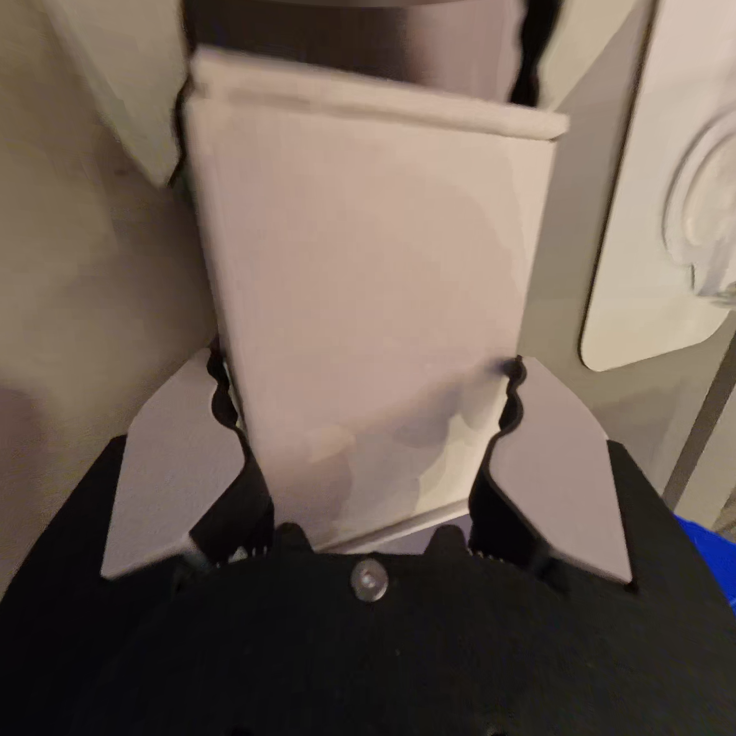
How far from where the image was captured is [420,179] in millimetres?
85

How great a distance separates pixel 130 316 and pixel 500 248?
0.139 meters

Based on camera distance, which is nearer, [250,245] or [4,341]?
[250,245]

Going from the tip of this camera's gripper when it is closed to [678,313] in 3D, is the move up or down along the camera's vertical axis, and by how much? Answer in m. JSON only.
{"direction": "up", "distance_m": 0.032}

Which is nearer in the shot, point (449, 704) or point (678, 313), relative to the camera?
point (449, 704)

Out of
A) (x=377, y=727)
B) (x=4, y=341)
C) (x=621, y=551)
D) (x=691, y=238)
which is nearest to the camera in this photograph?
(x=377, y=727)

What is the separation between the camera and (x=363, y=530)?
132mm

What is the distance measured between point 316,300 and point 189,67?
0.179ft

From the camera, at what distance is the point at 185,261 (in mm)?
119

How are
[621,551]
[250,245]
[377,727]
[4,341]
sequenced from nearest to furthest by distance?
[377,727] < [621,551] < [250,245] < [4,341]

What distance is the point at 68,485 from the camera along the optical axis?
0.134 m

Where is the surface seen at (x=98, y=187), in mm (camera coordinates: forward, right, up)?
(103, -90, 60)

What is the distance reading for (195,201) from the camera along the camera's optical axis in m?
0.110

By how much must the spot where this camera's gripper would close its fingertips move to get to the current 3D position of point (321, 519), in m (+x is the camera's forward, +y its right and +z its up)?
(-0.022, -0.019, -0.070)

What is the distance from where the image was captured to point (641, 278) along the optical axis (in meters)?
0.208

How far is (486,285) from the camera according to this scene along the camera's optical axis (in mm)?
106

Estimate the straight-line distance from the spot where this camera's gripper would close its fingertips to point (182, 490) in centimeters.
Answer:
9.4

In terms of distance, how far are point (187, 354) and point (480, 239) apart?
123 millimetres

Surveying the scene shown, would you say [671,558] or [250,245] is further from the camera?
[250,245]

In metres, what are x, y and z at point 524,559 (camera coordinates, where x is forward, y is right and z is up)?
(0.062, 0.032, -0.039)

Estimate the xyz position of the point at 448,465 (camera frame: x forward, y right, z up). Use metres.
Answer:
(0.134, 0.035, -0.043)

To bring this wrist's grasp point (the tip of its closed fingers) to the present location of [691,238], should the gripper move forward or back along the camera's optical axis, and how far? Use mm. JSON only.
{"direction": "forward", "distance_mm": 57}

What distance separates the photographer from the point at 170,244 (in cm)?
11.6

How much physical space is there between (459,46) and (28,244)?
175mm

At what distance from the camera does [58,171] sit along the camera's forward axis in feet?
0.324

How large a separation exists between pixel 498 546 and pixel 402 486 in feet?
0.206

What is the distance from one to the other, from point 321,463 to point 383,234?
0.079 m
